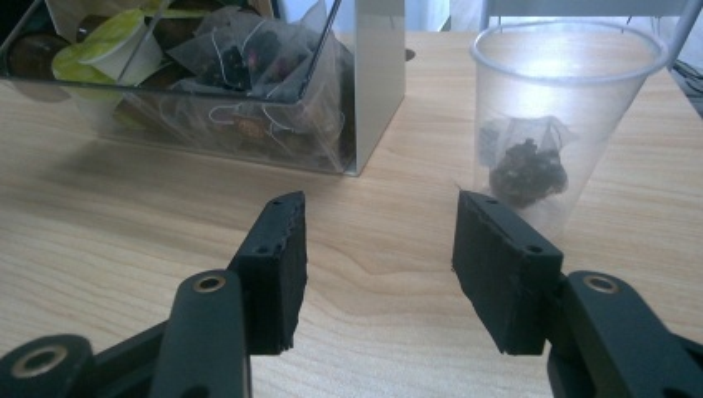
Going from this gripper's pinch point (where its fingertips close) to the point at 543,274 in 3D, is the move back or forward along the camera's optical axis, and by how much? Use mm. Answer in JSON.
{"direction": "back", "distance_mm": 42}

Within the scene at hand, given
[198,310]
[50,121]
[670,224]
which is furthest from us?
[50,121]

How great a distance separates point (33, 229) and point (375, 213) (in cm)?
22.9

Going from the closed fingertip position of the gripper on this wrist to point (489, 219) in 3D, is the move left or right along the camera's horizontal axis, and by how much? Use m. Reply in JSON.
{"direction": "right", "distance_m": 0.024}

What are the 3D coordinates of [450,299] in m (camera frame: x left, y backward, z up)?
(-0.046, -0.168, -0.047)

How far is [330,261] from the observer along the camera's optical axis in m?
0.193

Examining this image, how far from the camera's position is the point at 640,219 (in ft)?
0.627

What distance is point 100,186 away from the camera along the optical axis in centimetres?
27.0

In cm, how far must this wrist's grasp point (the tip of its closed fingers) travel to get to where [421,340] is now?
7.3

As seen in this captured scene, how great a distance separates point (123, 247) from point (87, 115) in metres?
0.131

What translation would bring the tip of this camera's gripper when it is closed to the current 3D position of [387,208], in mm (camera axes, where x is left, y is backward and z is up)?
(-13, -107, 1)

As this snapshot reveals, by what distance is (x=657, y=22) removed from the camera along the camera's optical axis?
67.84 inches

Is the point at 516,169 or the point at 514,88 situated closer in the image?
the point at 514,88

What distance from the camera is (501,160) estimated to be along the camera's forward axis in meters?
0.170

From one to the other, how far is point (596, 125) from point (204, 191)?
0.748 ft

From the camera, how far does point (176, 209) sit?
0.784 feet

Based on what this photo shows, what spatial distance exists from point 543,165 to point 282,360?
0.465 feet

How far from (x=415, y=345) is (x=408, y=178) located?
11.4cm

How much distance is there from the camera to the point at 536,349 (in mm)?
74

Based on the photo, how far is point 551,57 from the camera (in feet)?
0.541

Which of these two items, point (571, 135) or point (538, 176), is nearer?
point (571, 135)

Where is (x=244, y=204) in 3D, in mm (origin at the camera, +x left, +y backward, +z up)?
(69, -236, -4)

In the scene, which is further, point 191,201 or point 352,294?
point 191,201

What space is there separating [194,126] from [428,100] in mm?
192

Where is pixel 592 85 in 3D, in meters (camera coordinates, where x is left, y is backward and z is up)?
(-0.083, -0.122, 0.039)

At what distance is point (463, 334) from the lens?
0.156 m

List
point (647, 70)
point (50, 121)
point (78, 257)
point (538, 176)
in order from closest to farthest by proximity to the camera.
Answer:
point (647, 70) < point (538, 176) < point (78, 257) < point (50, 121)
